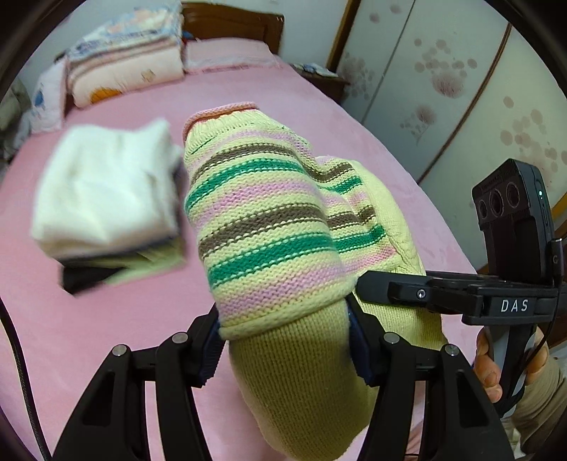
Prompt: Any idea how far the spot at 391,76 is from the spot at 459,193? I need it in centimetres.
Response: 93.2 cm

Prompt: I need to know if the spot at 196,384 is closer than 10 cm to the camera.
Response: Yes

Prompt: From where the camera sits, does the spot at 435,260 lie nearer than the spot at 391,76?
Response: Yes

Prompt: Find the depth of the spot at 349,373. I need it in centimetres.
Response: 8.5 cm

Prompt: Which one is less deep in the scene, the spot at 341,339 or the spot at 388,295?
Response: The spot at 341,339

